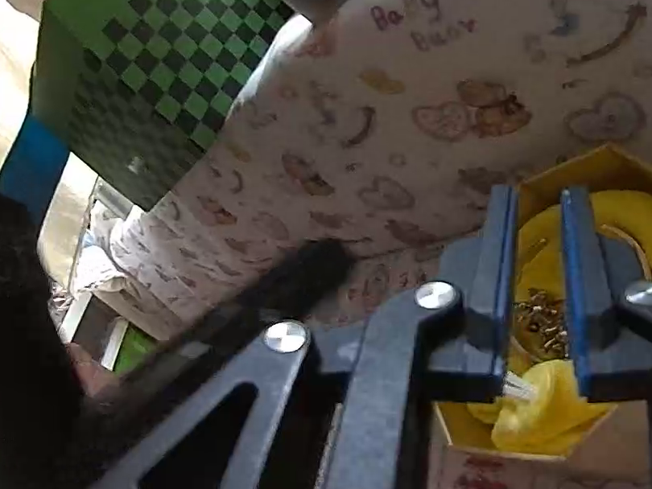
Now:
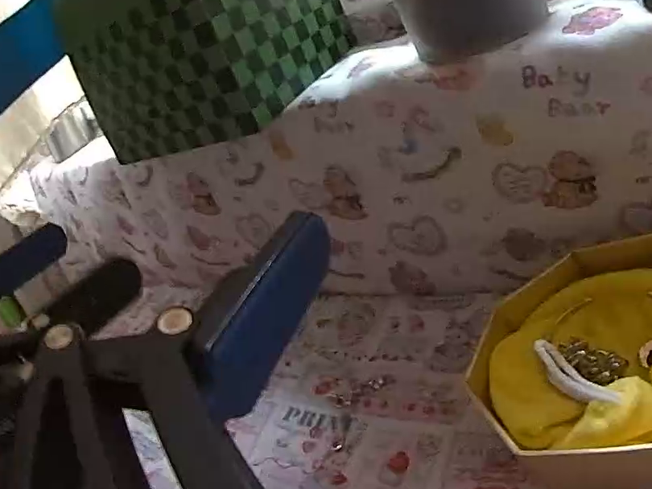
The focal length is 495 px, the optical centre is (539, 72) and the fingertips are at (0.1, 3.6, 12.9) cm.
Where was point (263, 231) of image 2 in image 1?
[275, 224]
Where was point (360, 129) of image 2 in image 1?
[282, 117]
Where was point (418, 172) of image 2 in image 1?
[351, 138]
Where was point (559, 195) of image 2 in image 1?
[489, 123]
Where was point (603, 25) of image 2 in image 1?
out of view
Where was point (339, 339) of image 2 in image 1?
[364, 308]
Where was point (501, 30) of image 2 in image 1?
out of view
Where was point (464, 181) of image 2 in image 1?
[392, 135]
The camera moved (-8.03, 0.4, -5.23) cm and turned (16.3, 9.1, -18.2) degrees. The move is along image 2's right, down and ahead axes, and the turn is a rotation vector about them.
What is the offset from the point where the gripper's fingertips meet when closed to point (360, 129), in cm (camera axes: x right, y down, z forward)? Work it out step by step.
In image 1: (282, 117)
Lens distortion: too large to triangulate
Depth ~ 24.6 cm
Right of the camera ~ -9.4 cm
Down from the camera ~ 3.0 cm
Offset = (right, down, depth) - fingertips = (-9.4, 3.0, 24.6) - (0.1, 3.6, 12.9) = (-9.5, -0.6, 11.7) cm
If I closed now, would that point be between the fingertips? no
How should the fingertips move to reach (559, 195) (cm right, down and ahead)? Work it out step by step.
In image 1: (489, 123)
Lens distortion: small
With the camera's turn undone = (489, 123) rotated by (-16.3, -9.1, 18.2) degrees = (363, 242)
Disparity in x = 363 - 559 = -196 px
Pixels from centre = 363 - 539 = -176 px
Depth = (focal length * move right - pixels from centre * move ahead) / disparity = (495 * (-8.03) - (-176) * (-5.23)) / (-196) = (-3974.85 - 920.48) / (-196) = -4895.33 / (-196) = 25.0 cm
Right of the camera ~ 1.0 cm
Down from the camera ~ 6.4 cm
Offset = (right, down, depth) - fingertips = (1.0, 6.4, 25.0) - (0.1, 3.6, 12.9) = (0.9, 2.8, 12.1) cm
If I closed now, would that point be between the fingertips? no
